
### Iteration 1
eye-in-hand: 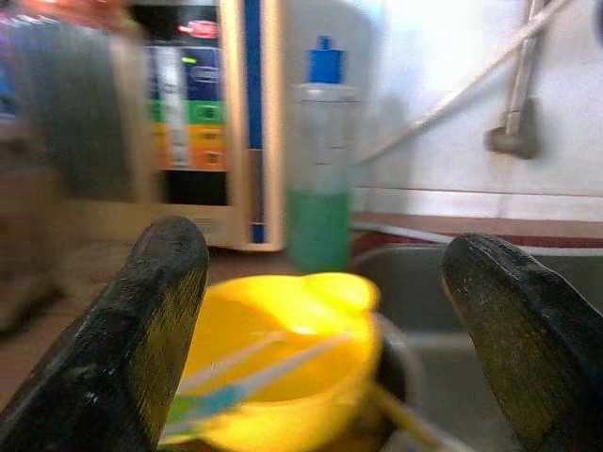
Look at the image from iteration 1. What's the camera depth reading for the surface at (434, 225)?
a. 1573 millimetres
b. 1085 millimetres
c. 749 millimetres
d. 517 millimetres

d. 517 millimetres

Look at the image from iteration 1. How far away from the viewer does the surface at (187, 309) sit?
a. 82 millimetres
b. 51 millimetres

a. 82 millimetres


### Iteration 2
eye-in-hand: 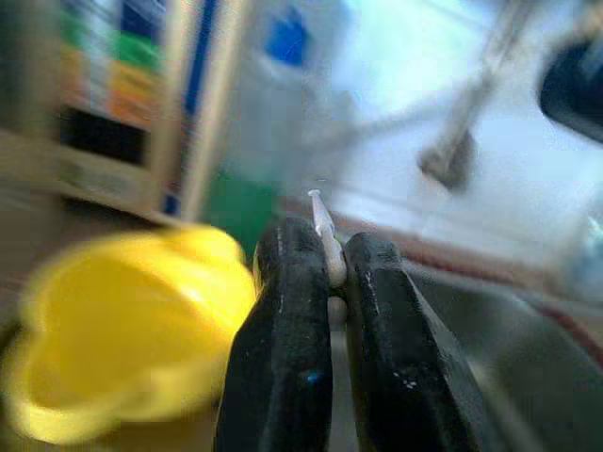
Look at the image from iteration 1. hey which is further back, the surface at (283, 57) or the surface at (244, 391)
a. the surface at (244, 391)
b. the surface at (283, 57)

b. the surface at (283, 57)

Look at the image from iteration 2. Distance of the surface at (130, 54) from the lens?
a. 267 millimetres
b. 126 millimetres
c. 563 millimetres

a. 267 millimetres


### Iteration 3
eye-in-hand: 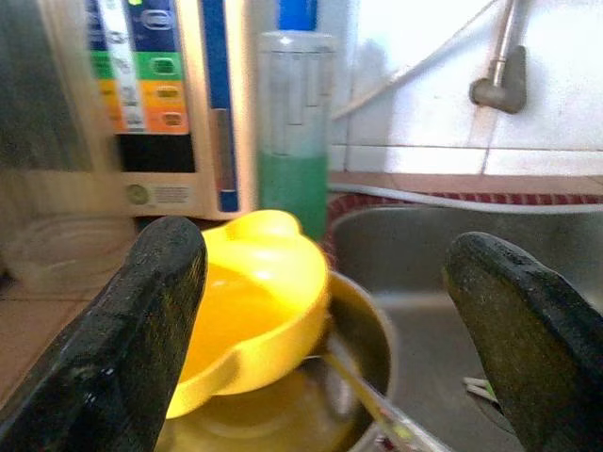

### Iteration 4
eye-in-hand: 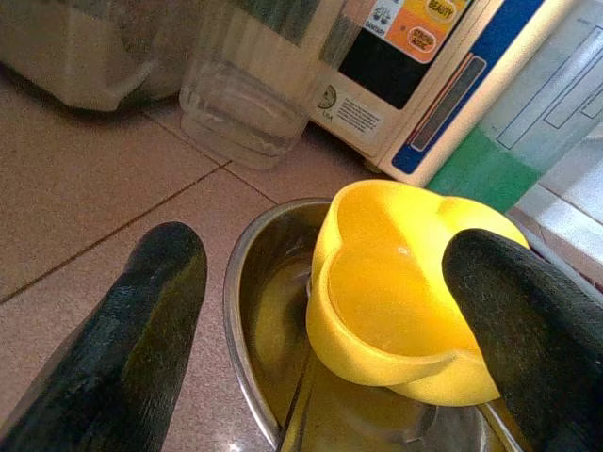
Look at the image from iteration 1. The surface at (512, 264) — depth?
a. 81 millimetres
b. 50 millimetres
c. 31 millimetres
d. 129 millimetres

a. 81 millimetres


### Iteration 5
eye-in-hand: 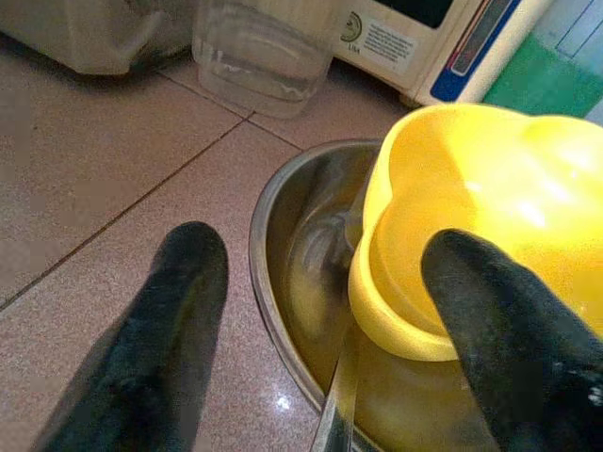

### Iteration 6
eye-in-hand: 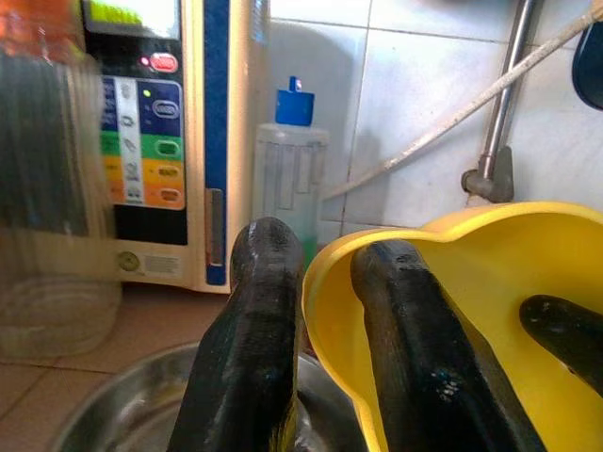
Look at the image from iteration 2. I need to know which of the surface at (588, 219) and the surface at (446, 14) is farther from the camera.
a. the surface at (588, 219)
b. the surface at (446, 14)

a. the surface at (588, 219)

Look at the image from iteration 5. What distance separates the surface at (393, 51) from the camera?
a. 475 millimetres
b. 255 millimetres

b. 255 millimetres

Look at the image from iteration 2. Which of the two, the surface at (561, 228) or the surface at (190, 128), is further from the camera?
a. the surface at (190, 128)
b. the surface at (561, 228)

b. the surface at (561, 228)

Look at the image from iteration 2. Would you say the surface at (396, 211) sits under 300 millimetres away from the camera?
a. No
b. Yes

a. No

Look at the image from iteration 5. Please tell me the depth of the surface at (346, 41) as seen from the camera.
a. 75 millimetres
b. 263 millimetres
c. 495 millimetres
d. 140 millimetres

b. 263 millimetres

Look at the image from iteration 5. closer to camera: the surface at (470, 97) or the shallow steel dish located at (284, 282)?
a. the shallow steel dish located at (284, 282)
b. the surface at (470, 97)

a. the shallow steel dish located at (284, 282)

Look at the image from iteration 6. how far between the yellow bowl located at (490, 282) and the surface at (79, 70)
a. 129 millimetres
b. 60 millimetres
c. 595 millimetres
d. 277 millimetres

d. 277 millimetres

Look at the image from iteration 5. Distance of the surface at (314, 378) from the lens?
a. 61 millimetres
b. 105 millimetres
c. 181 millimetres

b. 105 millimetres

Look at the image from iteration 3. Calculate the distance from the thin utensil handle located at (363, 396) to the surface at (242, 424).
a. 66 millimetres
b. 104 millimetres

a. 66 millimetres

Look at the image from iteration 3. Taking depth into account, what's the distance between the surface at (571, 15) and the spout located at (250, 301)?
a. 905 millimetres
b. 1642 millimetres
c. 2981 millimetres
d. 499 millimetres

d. 499 millimetres

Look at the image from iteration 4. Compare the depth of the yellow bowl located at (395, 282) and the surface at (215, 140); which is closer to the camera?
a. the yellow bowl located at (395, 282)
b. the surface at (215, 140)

a. the yellow bowl located at (395, 282)

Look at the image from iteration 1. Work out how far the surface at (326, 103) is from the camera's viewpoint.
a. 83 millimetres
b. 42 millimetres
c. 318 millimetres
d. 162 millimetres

c. 318 millimetres

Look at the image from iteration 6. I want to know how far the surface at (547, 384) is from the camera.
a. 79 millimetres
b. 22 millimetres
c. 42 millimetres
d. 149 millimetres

d. 149 millimetres

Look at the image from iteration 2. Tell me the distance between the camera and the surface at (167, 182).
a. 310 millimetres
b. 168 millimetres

a. 310 millimetres

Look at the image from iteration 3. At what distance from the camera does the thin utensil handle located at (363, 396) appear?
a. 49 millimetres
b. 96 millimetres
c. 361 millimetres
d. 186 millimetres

d. 186 millimetres

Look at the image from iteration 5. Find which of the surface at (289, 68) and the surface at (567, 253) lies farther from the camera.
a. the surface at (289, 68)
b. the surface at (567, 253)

a. the surface at (289, 68)

